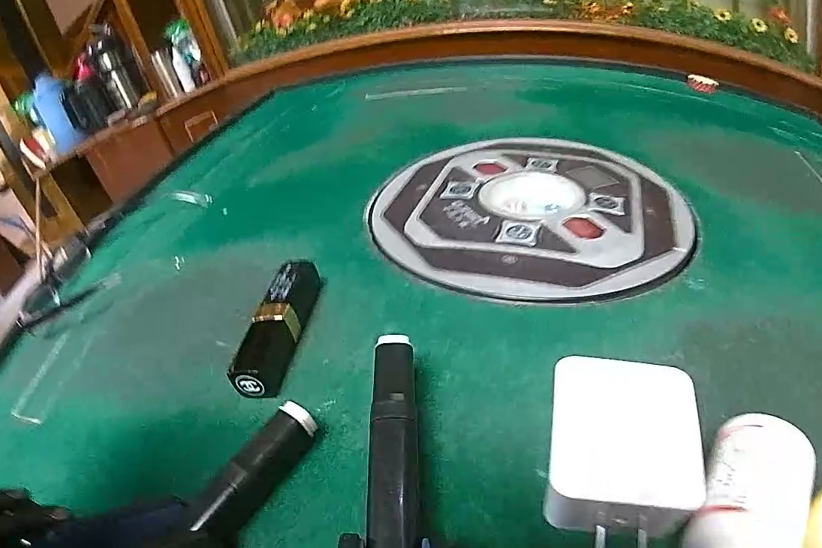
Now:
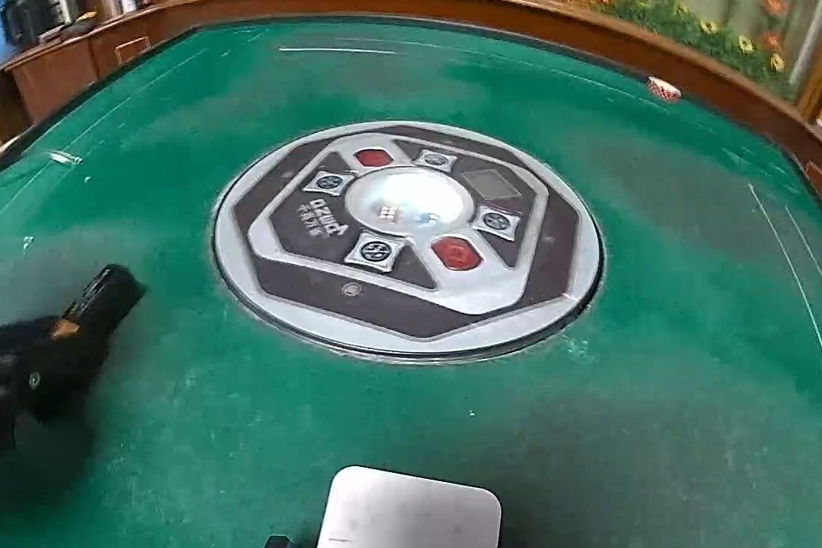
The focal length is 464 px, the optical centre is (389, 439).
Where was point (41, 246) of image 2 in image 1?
[195, 264]
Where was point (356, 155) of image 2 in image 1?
[475, 168]
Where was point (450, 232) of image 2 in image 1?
[572, 214]
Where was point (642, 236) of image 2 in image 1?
[721, 202]
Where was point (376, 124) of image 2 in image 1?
[481, 143]
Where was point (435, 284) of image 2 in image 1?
[574, 250]
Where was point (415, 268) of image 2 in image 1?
[555, 240]
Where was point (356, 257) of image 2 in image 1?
[504, 237]
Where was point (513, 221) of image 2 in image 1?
[619, 201]
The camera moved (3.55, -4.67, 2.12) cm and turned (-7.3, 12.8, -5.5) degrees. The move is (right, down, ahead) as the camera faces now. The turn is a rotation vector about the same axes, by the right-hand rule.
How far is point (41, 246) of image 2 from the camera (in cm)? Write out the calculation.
In image 1: (195, 264)
Lens distortion: too large to triangulate
Depth ≈ 19.6 cm
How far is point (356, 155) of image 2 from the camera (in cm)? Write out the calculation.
In image 1: (475, 168)
Lens distortion: too large to triangulate
Depth ≈ 22.3 cm
